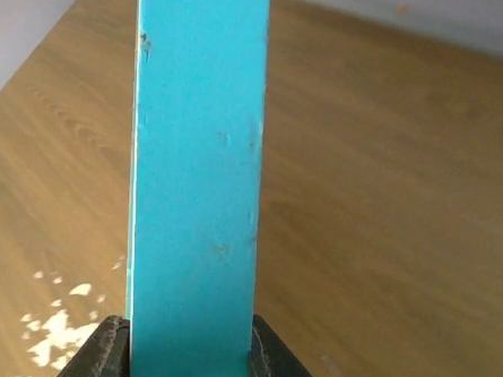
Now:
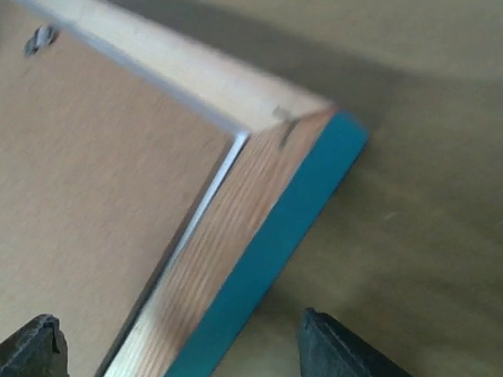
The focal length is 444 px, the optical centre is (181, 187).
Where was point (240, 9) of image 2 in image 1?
[372, 241]
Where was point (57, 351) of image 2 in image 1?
on the gripper
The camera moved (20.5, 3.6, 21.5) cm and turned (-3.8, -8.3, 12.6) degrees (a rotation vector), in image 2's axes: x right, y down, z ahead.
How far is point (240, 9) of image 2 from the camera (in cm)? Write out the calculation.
Match in image 1: (372, 241)
Lens distortion: small
Without the rotation = (372, 241) rotated by (3.8, 8.3, -12.6) degrees = (457, 161)
Shift in x = 457 - 240 = 217 px
Pixels from centre = 457 - 181 = 276 px
Depth = (focal length * move right - pixels from centre * move ahead) / shift = (444 * 20.5 - 276 * 21.5) / 217 = (9102 - 5934) / 217 = 3168 / 217 = 14.6 cm
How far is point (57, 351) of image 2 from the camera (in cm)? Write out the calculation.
Match in image 1: it moves with the camera, so can't triangulate
Estimated depth ~ 9.5 cm
